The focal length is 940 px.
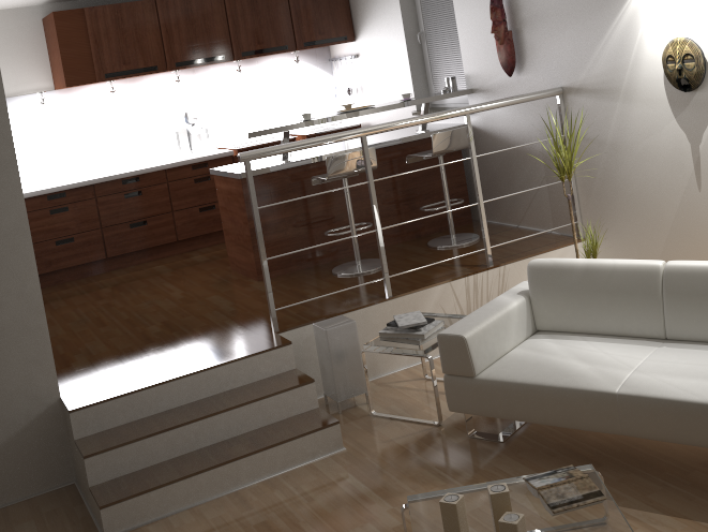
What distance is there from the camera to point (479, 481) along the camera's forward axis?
4.41 m

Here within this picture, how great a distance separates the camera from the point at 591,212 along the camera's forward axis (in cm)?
632

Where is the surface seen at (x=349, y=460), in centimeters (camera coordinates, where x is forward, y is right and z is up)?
(484, -2, -93)

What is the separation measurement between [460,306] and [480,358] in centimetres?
150

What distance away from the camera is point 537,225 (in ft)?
22.7

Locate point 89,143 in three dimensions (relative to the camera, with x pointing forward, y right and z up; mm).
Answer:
(8405, -2384, 1098)

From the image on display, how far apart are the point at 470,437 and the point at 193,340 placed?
69.4 inches

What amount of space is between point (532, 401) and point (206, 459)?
1593mm

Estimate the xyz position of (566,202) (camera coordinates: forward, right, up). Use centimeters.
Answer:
(653, 147, 44)

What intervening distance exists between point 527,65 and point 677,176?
4.85 ft

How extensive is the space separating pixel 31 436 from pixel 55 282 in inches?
121

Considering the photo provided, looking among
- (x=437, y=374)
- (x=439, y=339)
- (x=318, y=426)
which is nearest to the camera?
(x=439, y=339)

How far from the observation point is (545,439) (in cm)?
470

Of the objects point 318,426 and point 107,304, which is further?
point 107,304

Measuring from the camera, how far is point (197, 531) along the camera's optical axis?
441 centimetres

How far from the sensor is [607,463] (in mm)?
4355

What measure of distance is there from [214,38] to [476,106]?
3135 millimetres

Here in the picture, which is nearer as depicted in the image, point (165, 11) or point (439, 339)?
point (439, 339)

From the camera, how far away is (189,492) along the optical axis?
4.64 meters

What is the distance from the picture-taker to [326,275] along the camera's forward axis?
21.9 feet

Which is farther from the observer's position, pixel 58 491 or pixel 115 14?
pixel 115 14

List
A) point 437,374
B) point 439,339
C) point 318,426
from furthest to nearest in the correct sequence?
point 437,374
point 318,426
point 439,339

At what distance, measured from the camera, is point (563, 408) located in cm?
428
